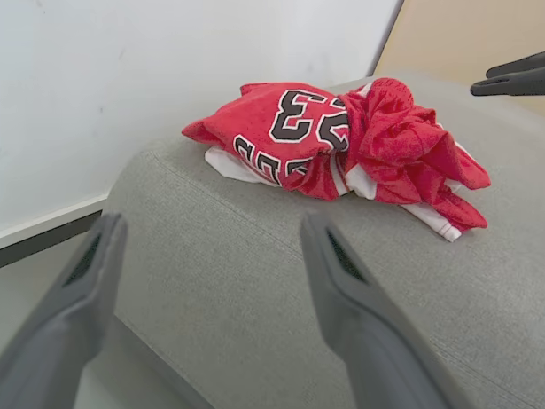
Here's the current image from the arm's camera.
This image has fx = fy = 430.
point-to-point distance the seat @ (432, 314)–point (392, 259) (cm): 5.8
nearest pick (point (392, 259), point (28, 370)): point (28, 370)
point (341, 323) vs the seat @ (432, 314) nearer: point (341, 323)
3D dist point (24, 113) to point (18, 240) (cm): 22.1
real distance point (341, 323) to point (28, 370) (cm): 5.5
